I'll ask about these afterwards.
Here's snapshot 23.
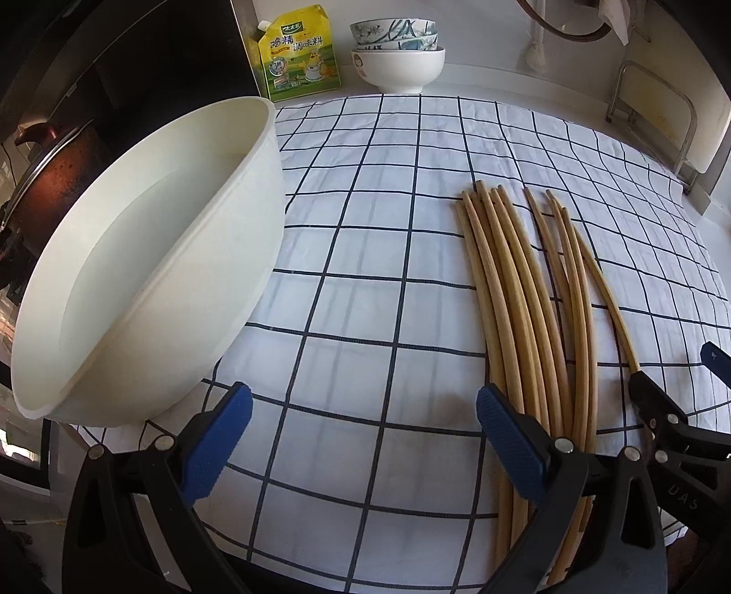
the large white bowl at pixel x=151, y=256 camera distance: 163 millimetres
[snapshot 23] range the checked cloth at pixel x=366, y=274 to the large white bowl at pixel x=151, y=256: 163 millimetres
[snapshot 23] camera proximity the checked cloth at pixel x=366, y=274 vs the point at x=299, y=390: the point at x=299, y=390
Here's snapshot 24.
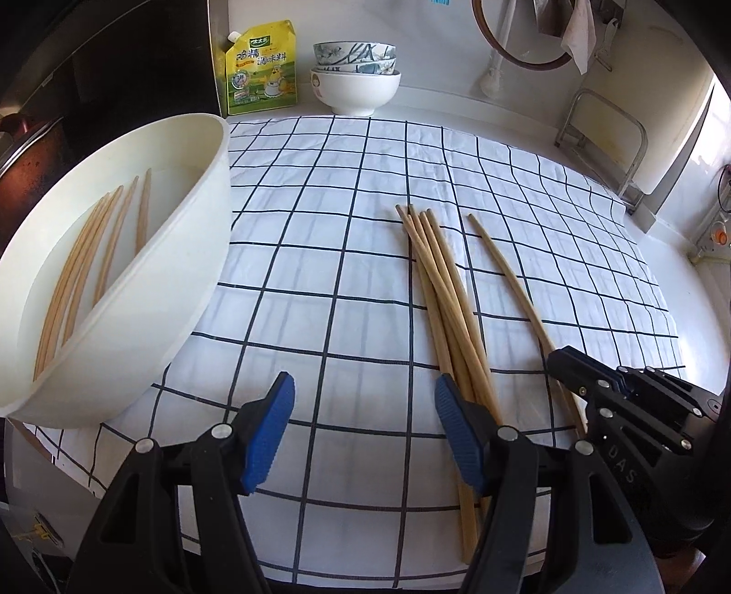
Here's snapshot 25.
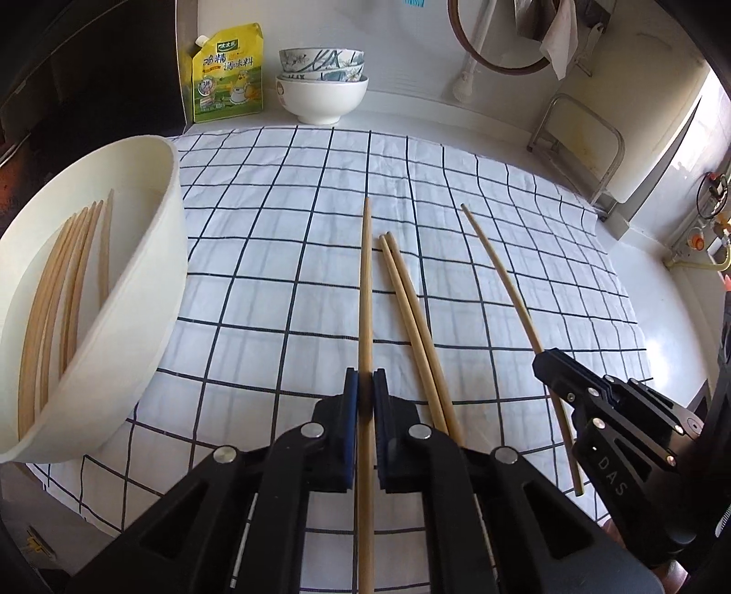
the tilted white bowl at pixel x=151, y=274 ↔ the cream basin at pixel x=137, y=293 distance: 14 millimetres
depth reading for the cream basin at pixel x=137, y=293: 96 millimetres
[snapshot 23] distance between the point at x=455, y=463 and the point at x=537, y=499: 54 millimetres
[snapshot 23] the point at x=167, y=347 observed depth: 89 millimetres
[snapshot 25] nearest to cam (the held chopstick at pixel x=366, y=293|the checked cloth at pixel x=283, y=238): the held chopstick
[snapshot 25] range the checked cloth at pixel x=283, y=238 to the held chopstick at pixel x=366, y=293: 91 millimetres
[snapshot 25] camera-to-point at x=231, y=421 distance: 136 millimetres
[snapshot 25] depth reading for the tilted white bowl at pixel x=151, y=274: 106 millimetres
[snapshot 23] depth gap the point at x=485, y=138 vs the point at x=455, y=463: 130 millimetres
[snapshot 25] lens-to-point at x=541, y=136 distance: 432 millimetres
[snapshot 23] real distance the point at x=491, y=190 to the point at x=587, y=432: 175 millimetres
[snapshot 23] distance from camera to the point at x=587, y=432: 92 millimetres
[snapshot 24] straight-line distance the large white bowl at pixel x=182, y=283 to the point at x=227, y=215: 65 millimetres
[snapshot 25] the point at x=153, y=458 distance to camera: 111 millimetres
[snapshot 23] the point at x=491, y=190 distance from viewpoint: 183 millimetres
